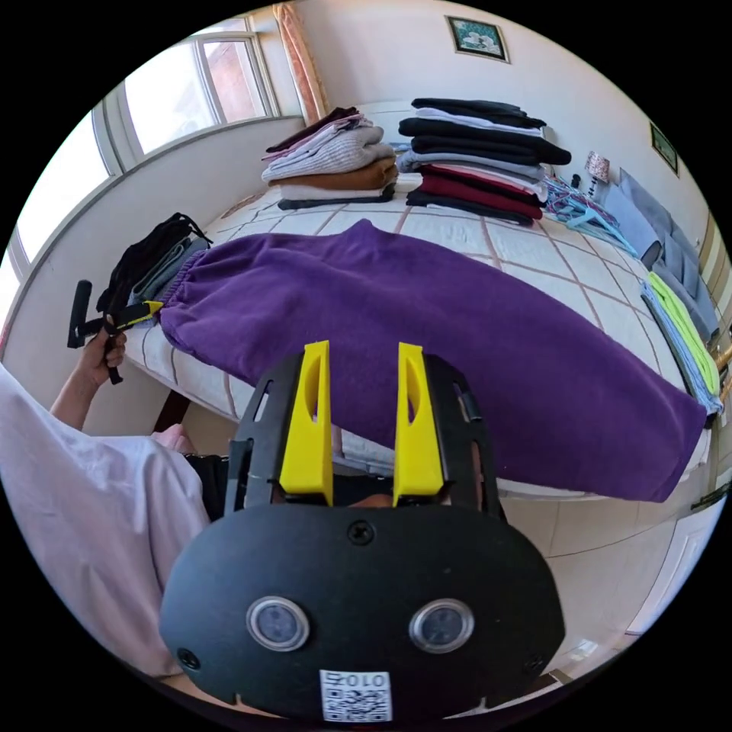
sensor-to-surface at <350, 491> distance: 0.214 m
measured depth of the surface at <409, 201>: 0.439 m
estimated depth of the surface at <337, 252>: 0.288 m
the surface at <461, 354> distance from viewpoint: 0.198 m
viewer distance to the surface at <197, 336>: 0.241 m
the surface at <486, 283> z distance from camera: 0.229 m
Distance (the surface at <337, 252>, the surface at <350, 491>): 0.317 m
